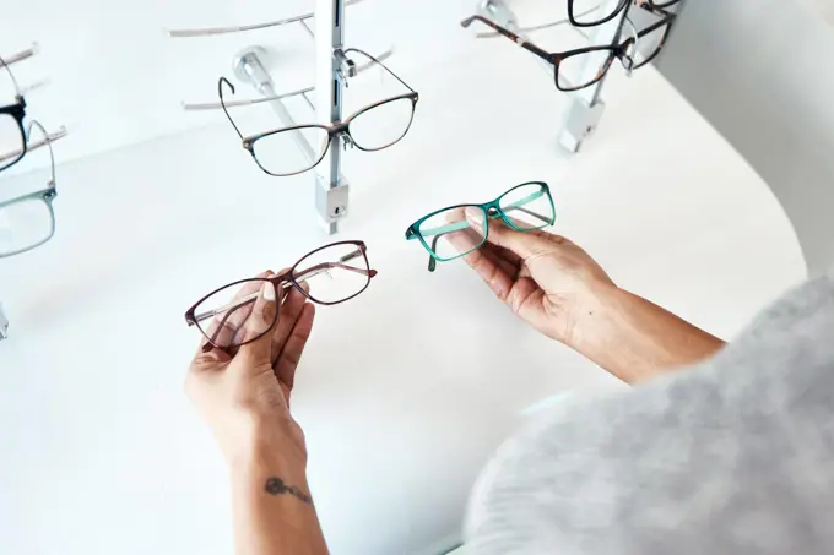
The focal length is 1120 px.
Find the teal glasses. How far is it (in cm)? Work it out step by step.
Position in the image: (470, 238)
Opposite edges: (406, 238), (552, 197)
Size in the image = sqrt((552 - 406)^2 + (238 - 197)^2) = 152 px
Real size: about 11.4 cm
Depth = focal length * real size / size in the image = 1120 * 11.4 / 152 = 84.0 cm
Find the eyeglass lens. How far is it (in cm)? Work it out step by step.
Position in the image: (234, 314)
Opposite edges: (202, 333), (276, 290)
Size in the image = sqrt((276 - 202)^2 + (333 - 290)^2) = 86 px
Real size: about 5.9 cm
Depth = focal length * real size / size in the image = 1120 * 5.9 / 86 = 76.8 cm
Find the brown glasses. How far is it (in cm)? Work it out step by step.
Position in the image: (310, 271)
Opposite edges: (190, 325), (367, 259)
Size in the image = sqrt((367 - 190)^2 + (325 - 259)^2) = 189 px
Real size: about 13.4 cm
Depth = focal length * real size / size in the image = 1120 * 13.4 / 189 = 79.4 cm
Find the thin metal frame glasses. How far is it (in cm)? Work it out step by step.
Position in the image: (320, 126)
Opposite edges: (242, 139), (416, 107)
Size in the image = sqrt((416 - 242)^2 + (139 - 107)^2) = 177 px
Real size: about 11.7 cm
Depth = focal length * real size / size in the image = 1120 * 11.7 / 177 = 74.0 cm
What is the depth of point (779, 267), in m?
0.897
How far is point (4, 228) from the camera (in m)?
0.778
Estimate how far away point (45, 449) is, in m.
0.745
